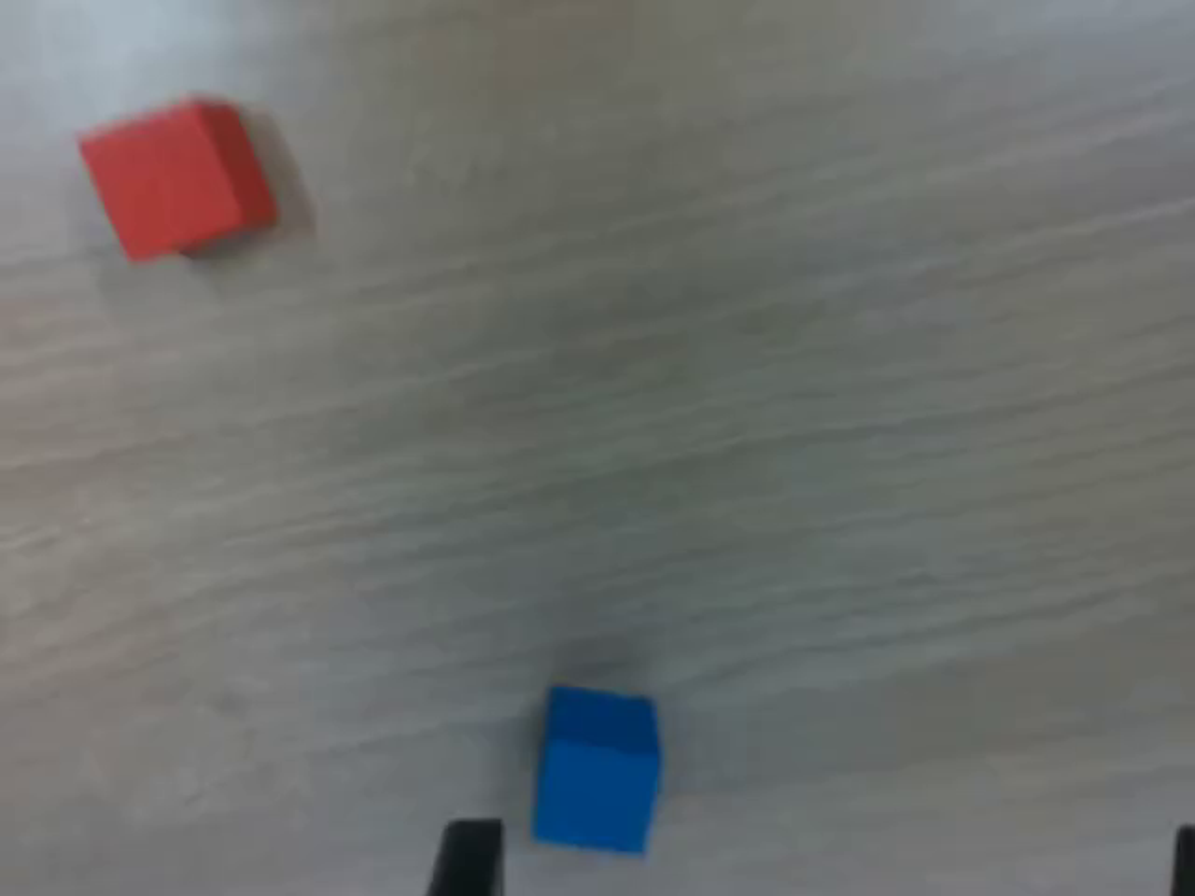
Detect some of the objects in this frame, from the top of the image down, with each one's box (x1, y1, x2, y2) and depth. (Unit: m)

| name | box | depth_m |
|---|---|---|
| red cube | [80, 99, 276, 259] | 0.220 |
| blue cube | [534, 687, 661, 853] | 0.247 |

